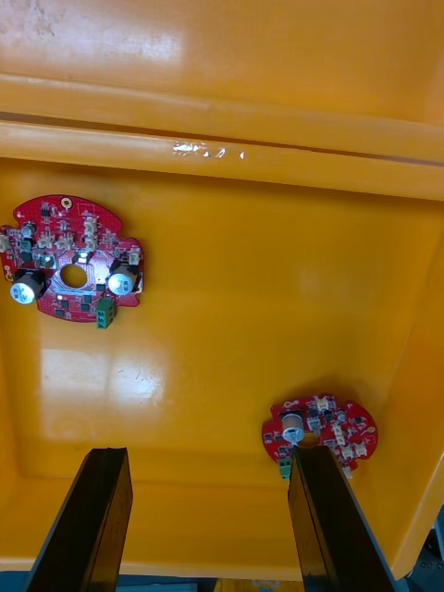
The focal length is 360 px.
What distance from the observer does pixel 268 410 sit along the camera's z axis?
293 mm

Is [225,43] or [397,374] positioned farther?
[397,374]

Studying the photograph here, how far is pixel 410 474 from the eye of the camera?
257mm

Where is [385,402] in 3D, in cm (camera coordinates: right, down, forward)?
(13.9, 9.3, 29.2)

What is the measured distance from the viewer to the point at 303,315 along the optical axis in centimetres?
26.1

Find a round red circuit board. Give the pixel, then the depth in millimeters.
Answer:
(319, 435), 288 millimeters

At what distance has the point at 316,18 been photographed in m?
0.193

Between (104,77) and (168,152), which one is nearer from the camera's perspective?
(168,152)

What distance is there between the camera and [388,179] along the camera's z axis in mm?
163

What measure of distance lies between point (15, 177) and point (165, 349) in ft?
0.489

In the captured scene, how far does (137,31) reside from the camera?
194 mm

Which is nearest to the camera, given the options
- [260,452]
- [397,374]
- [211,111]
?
[211,111]

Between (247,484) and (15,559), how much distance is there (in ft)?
0.609

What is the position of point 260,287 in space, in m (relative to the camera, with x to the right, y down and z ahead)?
(0.033, 0.000, 0.251)

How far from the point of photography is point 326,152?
0.159 m

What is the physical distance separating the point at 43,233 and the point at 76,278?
0.118 feet

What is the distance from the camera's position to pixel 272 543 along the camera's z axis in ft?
0.942

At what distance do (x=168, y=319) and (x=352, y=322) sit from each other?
133 mm
